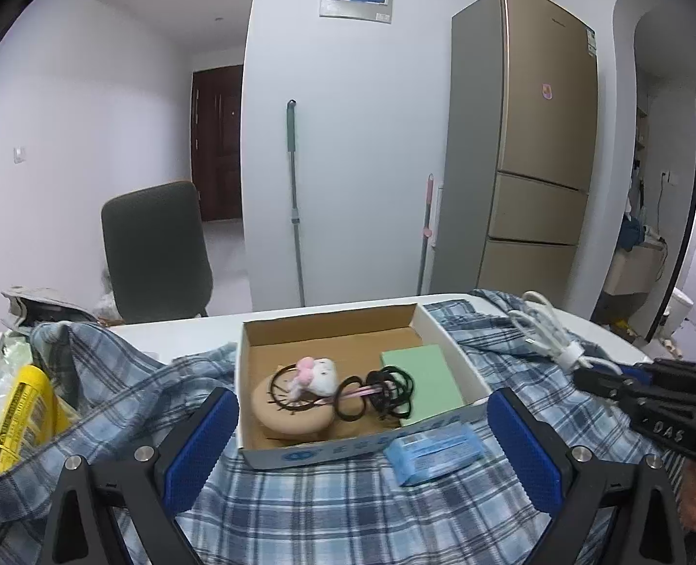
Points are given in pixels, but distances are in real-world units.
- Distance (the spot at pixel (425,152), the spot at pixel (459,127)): 0.2 metres
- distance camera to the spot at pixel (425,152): 1.3 metres
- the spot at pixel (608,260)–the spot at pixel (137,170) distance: 3.7 metres
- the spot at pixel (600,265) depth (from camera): 1.2 metres
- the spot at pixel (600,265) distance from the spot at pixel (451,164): 1.0 metres
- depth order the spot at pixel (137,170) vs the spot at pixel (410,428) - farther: the spot at pixel (137,170)
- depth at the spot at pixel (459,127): 1.1 metres
